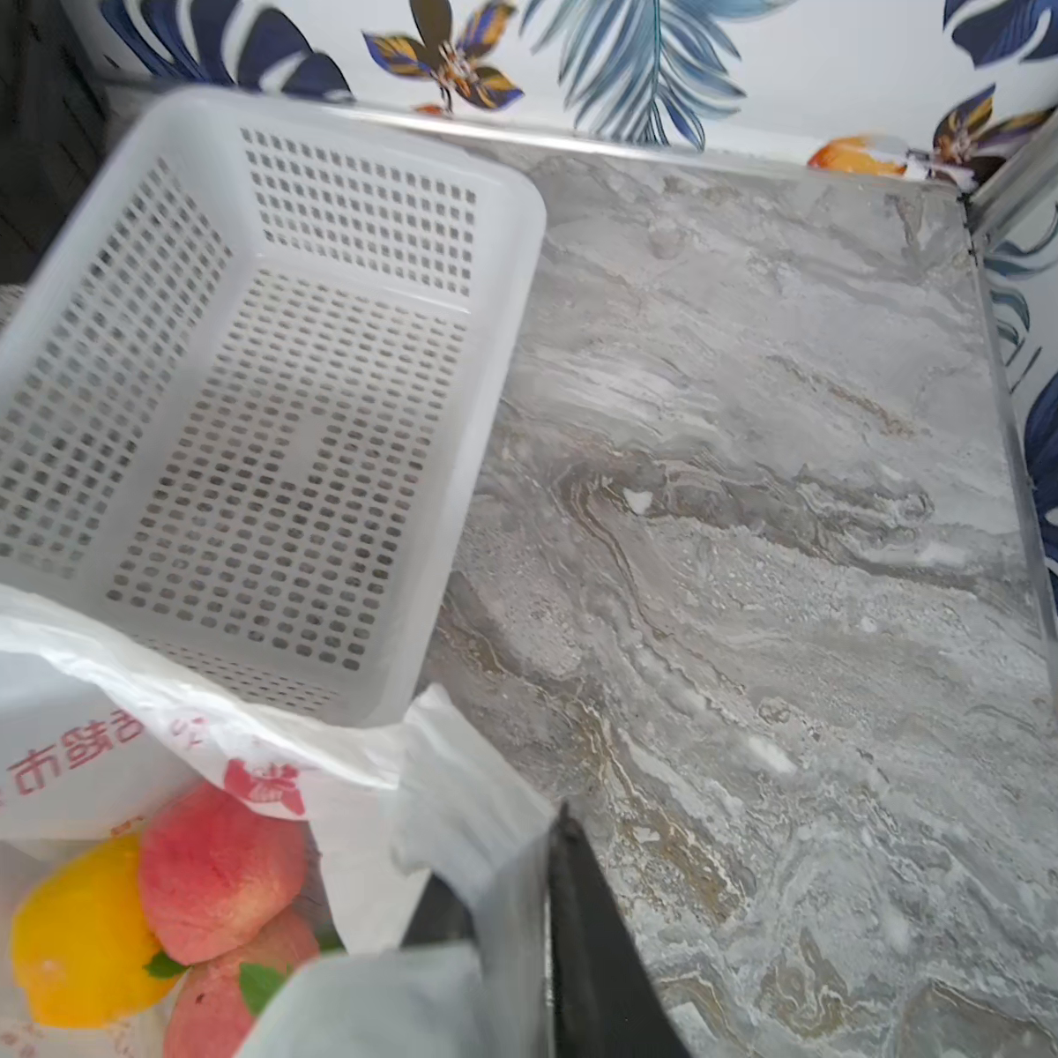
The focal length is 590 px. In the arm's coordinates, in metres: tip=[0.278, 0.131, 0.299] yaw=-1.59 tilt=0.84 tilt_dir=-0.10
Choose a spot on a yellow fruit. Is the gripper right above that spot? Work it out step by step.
Yellow fruit: at (84, 933)
Going straight down, the gripper lands at: (525, 856)
Offset right in the image ≈ -0.158 m
Offset up in the image ≈ -0.046 m
Image right, in the arm's axes = (cos(yaw), sin(yaw)) = (cos(-1.59), sin(-1.59)) = (-0.019, -1.000)
Image up, in the arm's axes = (-sin(yaw), cos(yaw)) = (1.000, -0.019)
Move = offset right * image right + offset up * image up = -0.158 * (-0.019, -1.000) + (-0.046) * (1.000, -0.019) = (-0.043, 0.159) m
Goal = tip + move = (0.278, 0.131) + (-0.043, 0.159) = (0.235, 0.290) m
Length of the move = sqrt((-0.043)^2 + 0.159^2) = 0.165 m
Lined up (within 0.02 m)? 0.165 >= 0.02, so no
